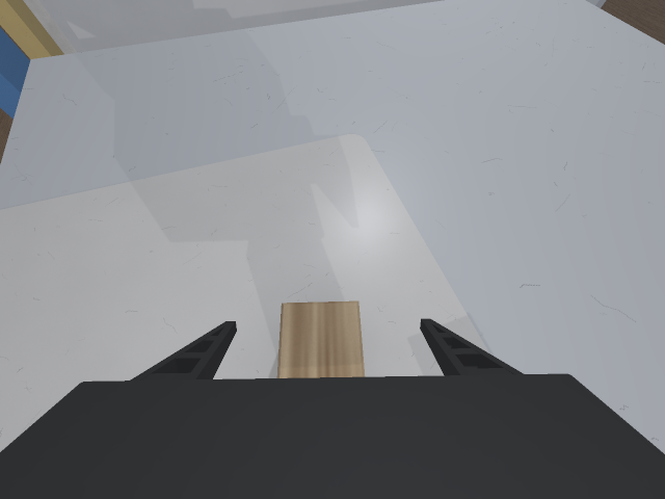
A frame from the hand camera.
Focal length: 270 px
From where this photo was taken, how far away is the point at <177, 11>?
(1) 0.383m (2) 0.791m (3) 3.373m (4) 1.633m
1
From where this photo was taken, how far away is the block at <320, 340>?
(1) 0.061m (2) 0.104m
2
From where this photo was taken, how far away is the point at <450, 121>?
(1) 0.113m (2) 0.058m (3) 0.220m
3
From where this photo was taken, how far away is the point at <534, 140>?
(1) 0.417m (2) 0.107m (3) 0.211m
3
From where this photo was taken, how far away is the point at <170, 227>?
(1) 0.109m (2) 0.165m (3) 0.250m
2
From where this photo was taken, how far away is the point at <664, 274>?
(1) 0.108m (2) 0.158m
2
